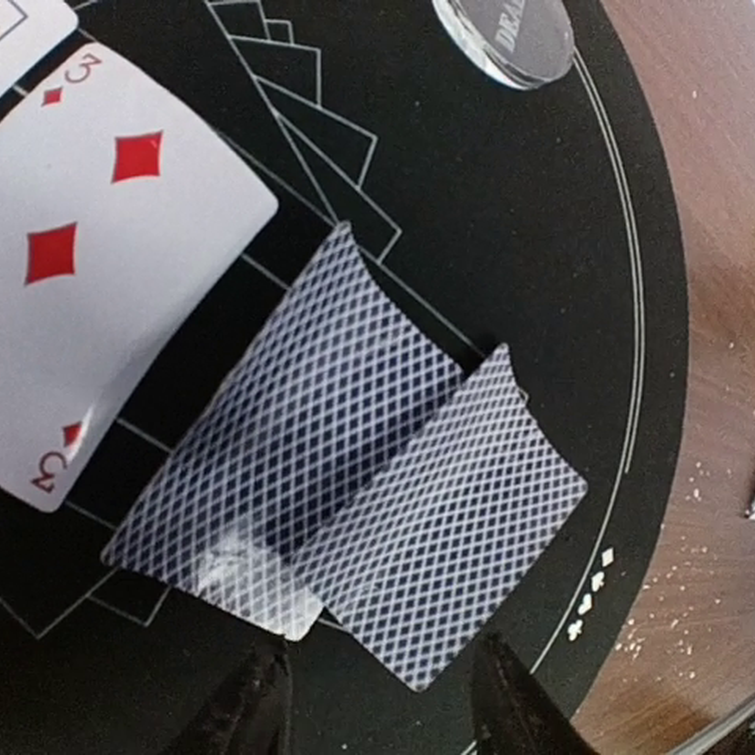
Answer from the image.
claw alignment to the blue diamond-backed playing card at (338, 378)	Left: 1.1 cm, then up: 3.7 cm
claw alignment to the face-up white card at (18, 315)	Left: 7.0 cm, then up: 6.5 cm
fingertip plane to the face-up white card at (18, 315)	1.9 cm
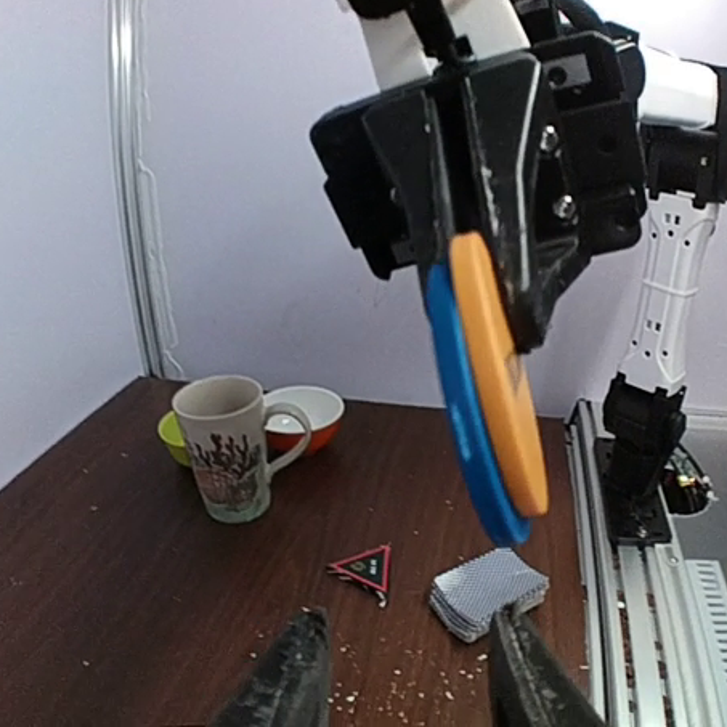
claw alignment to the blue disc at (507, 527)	Right: 1.3 cm, then up: 3.6 cm
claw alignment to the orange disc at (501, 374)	Right: 1.1 cm, then up: 5.6 cm
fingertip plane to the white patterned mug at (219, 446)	34.4 cm
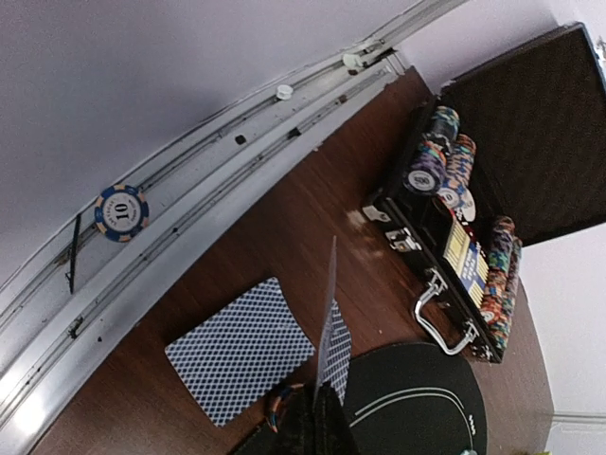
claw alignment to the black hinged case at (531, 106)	Right: 26.4 cm, then up: 10.3 cm
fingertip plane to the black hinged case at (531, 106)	28.5 cm
